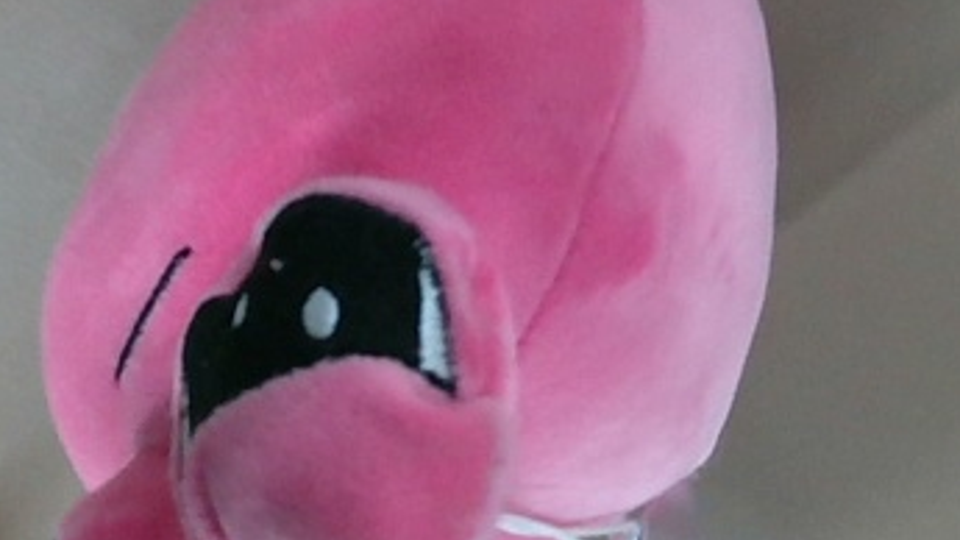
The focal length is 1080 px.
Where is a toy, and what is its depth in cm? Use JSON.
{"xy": [477, 129], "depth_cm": 17.0}
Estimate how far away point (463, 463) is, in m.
0.14
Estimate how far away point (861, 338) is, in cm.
32.6
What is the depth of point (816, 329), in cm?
32.7
